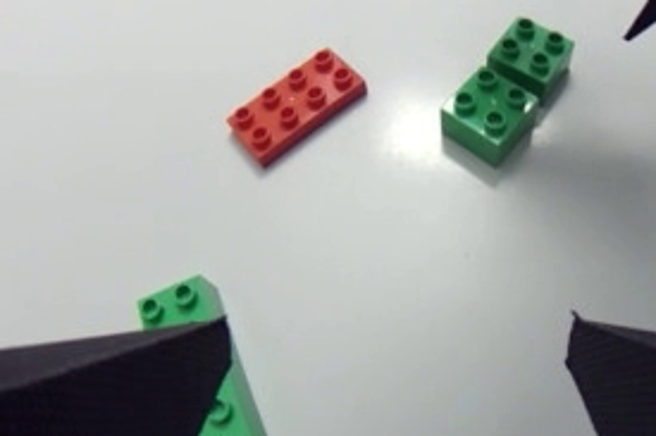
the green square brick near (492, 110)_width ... 3.3 cm
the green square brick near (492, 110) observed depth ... 22.3 cm
